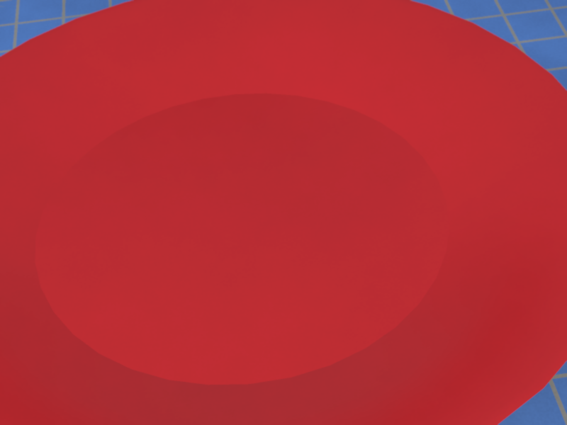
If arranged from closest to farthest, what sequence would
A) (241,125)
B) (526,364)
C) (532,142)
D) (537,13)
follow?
(526,364) < (532,142) < (241,125) < (537,13)

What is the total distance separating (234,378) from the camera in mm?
287

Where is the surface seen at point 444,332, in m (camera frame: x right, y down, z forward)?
(0.044, 0.033, 0.288)

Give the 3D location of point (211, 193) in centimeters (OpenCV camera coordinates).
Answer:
(-2.3, -0.6, 34.2)

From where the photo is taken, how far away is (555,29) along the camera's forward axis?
0.40 metres

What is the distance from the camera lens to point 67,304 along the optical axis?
310mm

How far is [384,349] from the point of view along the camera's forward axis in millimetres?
289

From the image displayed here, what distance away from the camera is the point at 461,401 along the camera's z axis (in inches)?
10.27

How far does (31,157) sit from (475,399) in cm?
17.4

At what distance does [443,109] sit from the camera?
35.7cm

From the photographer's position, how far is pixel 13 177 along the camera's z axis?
0.35 meters

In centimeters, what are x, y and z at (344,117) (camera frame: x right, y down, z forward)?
(2.1, -3.3, 36.6)

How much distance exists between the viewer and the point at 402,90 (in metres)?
0.37

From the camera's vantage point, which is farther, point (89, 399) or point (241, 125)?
point (241, 125)

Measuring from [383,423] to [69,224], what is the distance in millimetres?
128

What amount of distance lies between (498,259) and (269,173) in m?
0.08

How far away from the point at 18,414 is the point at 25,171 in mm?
106

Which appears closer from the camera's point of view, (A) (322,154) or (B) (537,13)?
(A) (322,154)

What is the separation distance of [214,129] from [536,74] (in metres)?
0.11

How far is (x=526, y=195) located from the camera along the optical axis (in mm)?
320

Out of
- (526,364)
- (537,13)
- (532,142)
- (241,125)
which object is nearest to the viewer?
(526,364)

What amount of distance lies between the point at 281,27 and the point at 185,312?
13.3cm
